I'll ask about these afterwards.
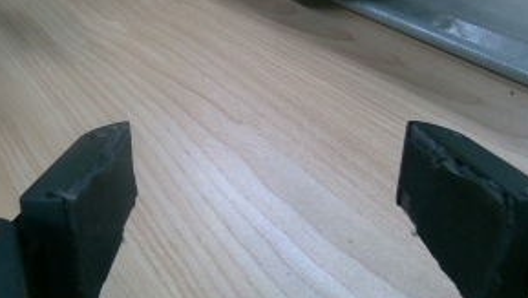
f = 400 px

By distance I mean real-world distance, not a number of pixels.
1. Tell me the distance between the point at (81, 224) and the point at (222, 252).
Approximately 12.1 cm
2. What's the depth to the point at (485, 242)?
Approximately 7.5 cm
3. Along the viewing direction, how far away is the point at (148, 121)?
Approximately 23.4 cm
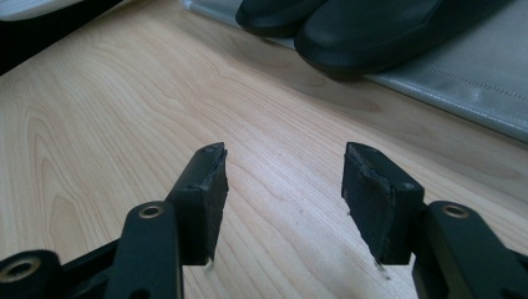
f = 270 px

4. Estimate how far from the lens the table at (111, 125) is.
Approximately 26.3 cm
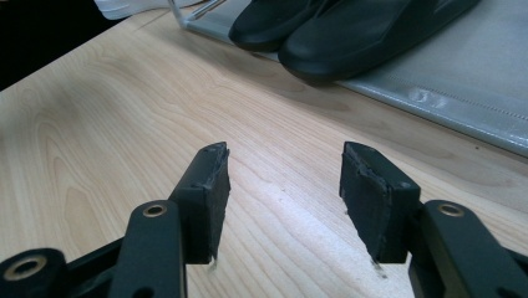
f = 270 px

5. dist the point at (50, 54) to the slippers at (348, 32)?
Approximately 55.0 cm
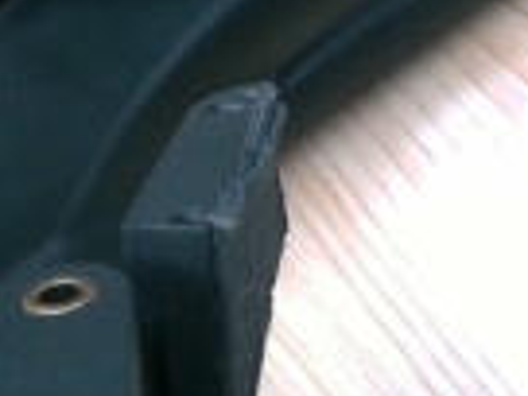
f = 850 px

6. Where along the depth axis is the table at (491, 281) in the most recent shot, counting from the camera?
Approximately 18.2 cm
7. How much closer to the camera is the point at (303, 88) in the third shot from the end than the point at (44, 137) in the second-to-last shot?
9.7 cm
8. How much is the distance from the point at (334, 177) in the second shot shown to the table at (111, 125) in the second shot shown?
Approximately 21.8 cm
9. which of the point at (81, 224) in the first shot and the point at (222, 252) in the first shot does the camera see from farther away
The point at (222, 252) in the first shot
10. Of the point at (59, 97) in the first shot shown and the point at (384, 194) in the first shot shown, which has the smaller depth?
The point at (384, 194) in the first shot shown
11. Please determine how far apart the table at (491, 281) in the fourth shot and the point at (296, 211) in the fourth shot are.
Approximately 5.1 cm
